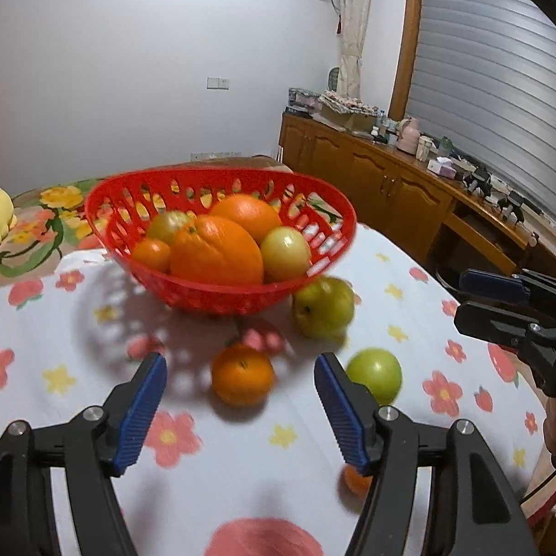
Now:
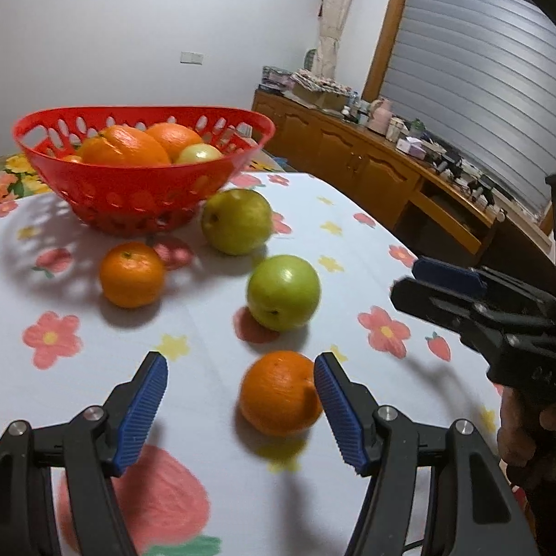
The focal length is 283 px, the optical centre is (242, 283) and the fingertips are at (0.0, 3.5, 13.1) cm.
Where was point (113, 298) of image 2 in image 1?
[228, 399]
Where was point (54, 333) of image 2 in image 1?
[171, 432]
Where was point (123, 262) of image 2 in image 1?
[241, 372]
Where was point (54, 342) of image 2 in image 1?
[173, 440]
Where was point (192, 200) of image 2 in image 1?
[285, 294]
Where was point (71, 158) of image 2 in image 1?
[152, 243]
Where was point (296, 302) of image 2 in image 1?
[387, 393]
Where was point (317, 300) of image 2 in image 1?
[400, 386]
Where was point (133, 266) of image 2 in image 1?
[250, 375]
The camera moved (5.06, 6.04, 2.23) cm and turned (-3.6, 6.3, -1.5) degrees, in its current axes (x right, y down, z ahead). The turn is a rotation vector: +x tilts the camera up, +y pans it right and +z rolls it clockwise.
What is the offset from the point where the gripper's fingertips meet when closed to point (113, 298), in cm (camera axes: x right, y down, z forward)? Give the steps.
In image 1: (228, 399)
Lens distortion: too large to triangulate
Depth by eye ≈ 16.4 cm
Right of the camera ≈ -8.1 cm
Down from the camera ≈ 0.9 cm
From the fingertips = (right, down, depth) − fingertips = (-8.1, 0.9, 16.4) − (0.0, 3.5, 13.1) = (-8.1, -2.6, 3.3) cm
Between the fingers? no
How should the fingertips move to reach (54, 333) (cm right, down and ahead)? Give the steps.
In image 1: (171, 432)
Lens distortion: too large to triangulate
Depth by eye ≈ 15.3 cm
Right of the camera ≈ -12.3 cm
Down from the camera ≈ 3.3 cm
From the fingertips = (right, down, depth) − fingertips = (-12.3, 3.3, 15.3) − (0.0, 3.5, 13.1) = (-12.3, -0.2, 2.2) cm
Between the fingers? no
